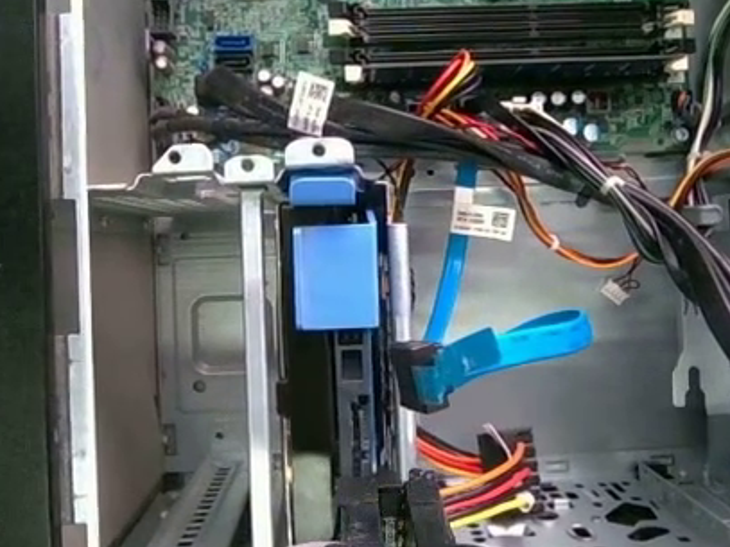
Please tell me whether the surface at column 244, row 411 or the surface at column 38, row 425 is farther from the camera.
a. the surface at column 38, row 425 b. the surface at column 244, row 411
Answer: b
What is the depth value of the surface at column 696, row 94?
a. 0.172 m b. 0.327 m c. 0.091 m
Answer: b
Relative to the camera, is the surface at column 673, row 460 nearer than the surface at column 94, row 494?
a. Yes b. No
Answer: b
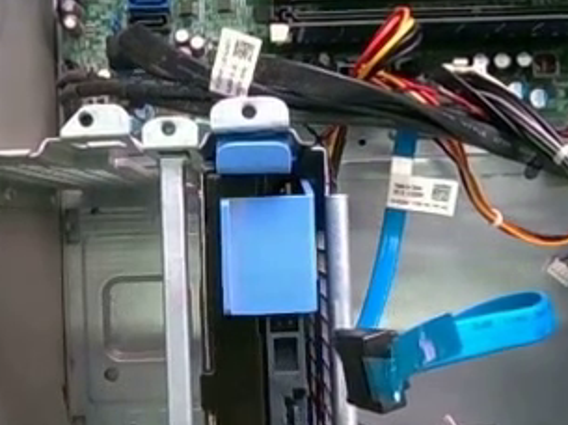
Please tell me whether the surface at column 203, row 163 or the surface at column 149, row 407 is farther from the camera.
a. the surface at column 203, row 163 b. the surface at column 149, row 407
Answer: b
What is the depth value of the surface at column 464, row 54?
a. 0.302 m b. 0.589 m
Answer: a
Relative to the camera, is the surface at column 246, row 228 nearer than the surface at column 17, row 412?
a. Yes b. No
Answer: a
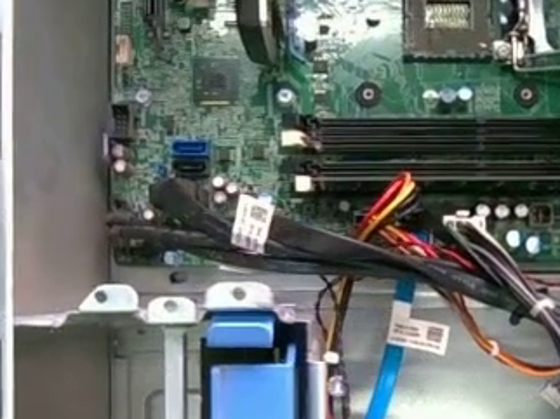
What is the depth value of the surface at column 536, row 206?
a. 0.310 m b. 0.180 m
Answer: a
